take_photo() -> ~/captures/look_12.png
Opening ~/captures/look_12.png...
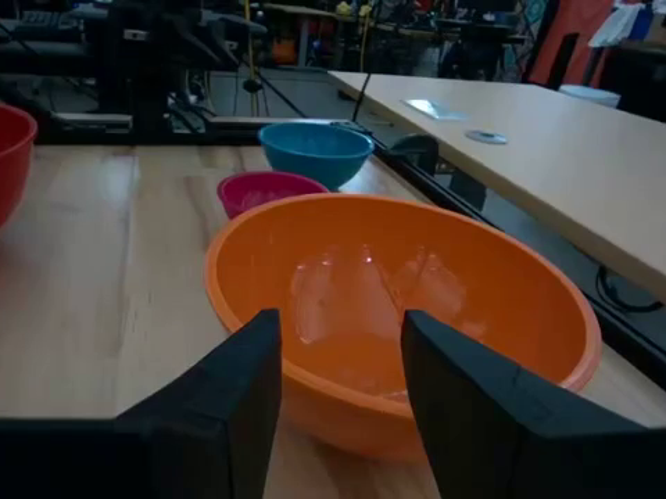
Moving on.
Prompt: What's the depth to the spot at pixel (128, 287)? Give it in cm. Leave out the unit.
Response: 36.6

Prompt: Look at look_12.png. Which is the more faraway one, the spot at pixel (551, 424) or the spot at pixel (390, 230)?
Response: spot at pixel (390, 230)

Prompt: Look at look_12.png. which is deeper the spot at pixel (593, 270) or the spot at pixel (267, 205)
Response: spot at pixel (593, 270)

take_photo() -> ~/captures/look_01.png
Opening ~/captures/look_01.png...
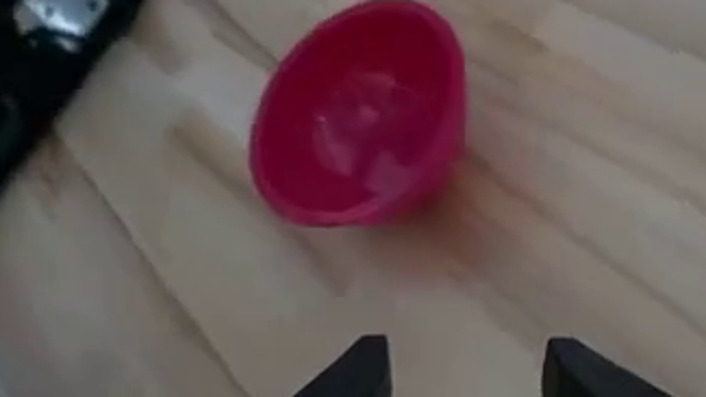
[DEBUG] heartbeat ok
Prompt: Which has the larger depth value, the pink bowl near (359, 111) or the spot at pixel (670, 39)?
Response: pink bowl near (359, 111)

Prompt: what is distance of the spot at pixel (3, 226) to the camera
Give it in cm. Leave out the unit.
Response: 56.1

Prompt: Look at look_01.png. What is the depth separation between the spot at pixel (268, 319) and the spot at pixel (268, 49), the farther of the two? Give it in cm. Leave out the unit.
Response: 8.7

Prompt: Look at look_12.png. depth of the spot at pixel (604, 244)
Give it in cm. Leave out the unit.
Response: 48.8

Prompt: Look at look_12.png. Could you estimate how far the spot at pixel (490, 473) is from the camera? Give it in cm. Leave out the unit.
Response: 6.9

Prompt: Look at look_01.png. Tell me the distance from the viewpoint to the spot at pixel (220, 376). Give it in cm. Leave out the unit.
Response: 37.5

